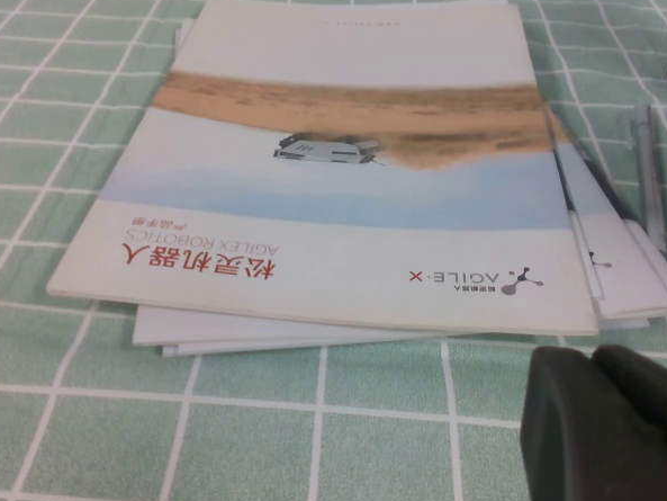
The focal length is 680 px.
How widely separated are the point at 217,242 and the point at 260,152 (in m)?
0.077

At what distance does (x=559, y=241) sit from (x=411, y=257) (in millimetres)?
67

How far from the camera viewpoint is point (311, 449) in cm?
24.8

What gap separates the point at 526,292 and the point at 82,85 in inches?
12.66

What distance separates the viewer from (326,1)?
538 millimetres

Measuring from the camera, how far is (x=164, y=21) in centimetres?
52.1

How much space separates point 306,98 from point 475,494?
264 mm

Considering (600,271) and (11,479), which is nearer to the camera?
(11,479)

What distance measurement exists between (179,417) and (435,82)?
26.6 centimetres

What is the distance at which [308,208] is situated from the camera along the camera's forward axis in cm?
34.0

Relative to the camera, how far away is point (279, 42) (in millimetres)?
475

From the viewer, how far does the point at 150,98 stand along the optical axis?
43.9 centimetres

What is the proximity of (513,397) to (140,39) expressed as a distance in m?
0.380

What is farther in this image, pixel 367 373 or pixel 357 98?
pixel 357 98

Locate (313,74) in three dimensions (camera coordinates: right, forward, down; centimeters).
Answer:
(-1.3, 44.1, -11.3)

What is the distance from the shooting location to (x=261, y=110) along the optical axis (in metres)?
0.410

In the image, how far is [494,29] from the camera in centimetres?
47.3

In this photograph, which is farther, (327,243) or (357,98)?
(357,98)

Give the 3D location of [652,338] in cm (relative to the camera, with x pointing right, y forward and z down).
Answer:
(13.1, 28.3, 3.6)

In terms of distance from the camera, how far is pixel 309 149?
1.244 feet

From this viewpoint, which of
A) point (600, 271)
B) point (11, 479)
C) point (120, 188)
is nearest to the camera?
point (11, 479)

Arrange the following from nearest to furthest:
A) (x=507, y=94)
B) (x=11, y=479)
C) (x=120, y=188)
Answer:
(x=11, y=479) < (x=120, y=188) < (x=507, y=94)

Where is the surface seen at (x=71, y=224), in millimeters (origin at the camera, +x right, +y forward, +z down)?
(-133, 348, -13)
